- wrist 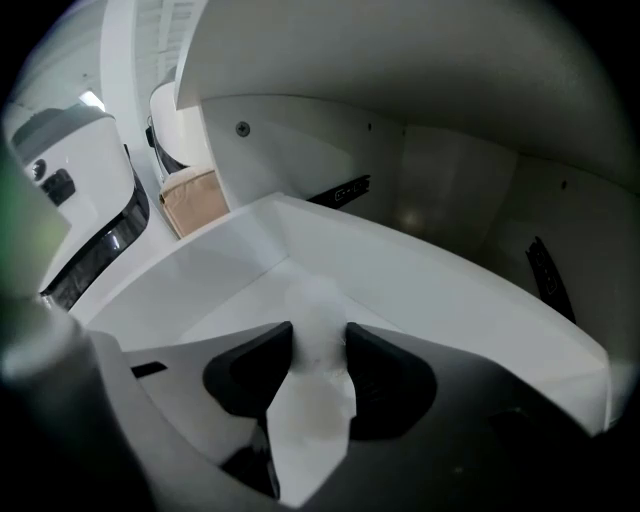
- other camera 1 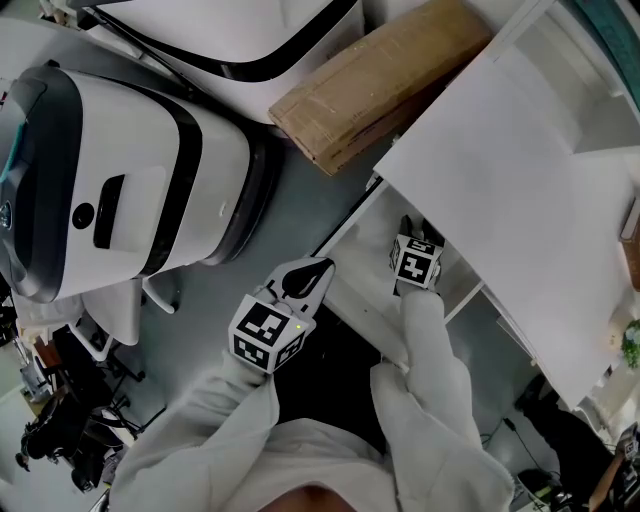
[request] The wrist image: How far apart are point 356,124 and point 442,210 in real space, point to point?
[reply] about 40.0 cm
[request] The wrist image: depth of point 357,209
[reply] about 32.5 cm
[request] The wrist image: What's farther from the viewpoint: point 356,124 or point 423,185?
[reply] point 423,185
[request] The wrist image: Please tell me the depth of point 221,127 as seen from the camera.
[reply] about 9.5 cm
